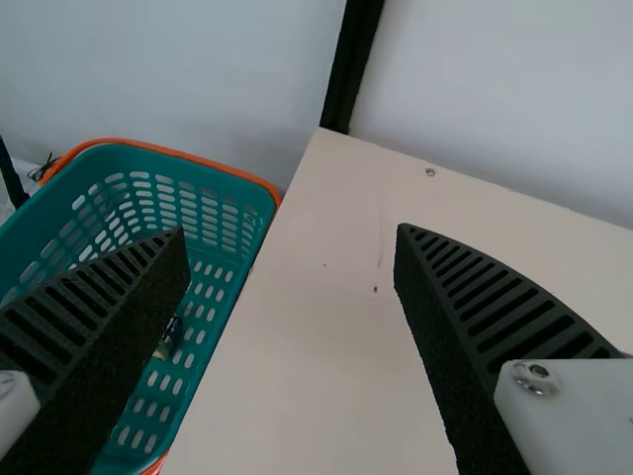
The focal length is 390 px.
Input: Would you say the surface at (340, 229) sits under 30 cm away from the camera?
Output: no
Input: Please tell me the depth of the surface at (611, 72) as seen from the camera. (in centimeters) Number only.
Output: 44.1
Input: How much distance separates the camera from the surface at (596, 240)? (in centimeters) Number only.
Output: 50.4
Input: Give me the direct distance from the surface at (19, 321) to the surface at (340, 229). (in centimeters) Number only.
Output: 37.1
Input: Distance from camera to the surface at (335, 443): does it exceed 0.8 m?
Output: no
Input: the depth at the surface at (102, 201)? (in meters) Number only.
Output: 0.530
